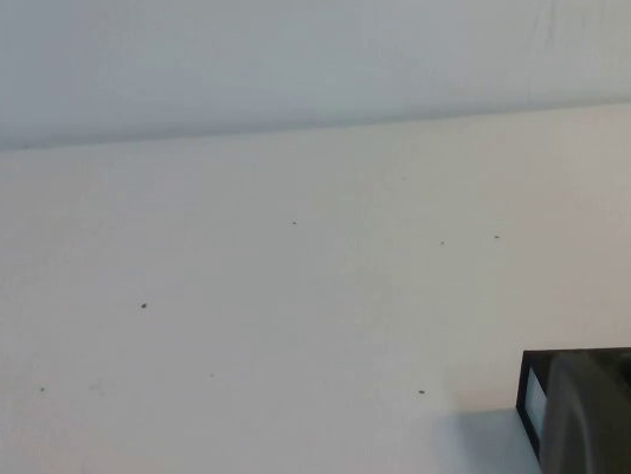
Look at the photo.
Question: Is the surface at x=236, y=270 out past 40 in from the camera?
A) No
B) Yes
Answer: A

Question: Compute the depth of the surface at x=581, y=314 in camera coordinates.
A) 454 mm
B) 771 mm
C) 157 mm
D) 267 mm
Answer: A

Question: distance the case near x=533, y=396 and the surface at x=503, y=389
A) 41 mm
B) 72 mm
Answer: A

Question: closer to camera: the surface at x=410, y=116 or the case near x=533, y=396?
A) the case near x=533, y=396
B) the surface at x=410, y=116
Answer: A

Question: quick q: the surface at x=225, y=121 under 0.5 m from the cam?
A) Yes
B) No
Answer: B

